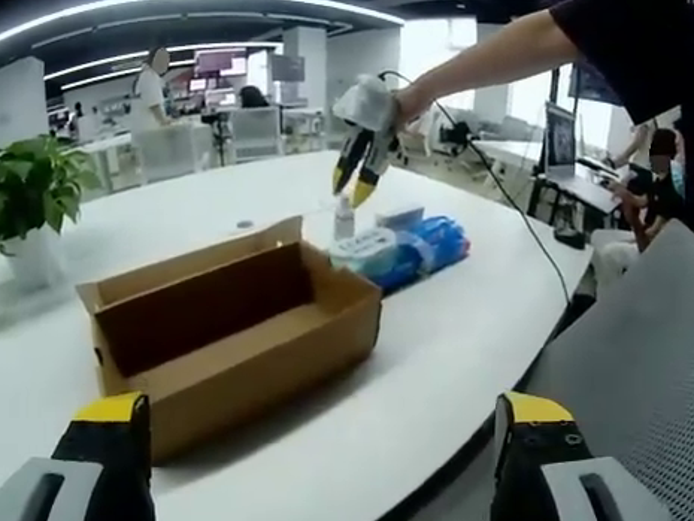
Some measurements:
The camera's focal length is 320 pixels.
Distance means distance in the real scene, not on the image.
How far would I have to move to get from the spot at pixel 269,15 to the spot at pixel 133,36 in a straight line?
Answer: Around 2.61 metres.
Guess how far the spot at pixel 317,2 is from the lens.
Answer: The depth is 3.90 metres.
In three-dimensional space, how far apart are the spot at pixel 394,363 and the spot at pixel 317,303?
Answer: Just about 0.14 metres.
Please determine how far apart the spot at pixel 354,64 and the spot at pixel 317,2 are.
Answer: They're about 2.03 metres apart.
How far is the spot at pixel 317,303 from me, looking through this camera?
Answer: Around 0.44 metres.
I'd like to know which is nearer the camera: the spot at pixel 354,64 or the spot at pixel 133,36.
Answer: The spot at pixel 133,36, by the look of it.
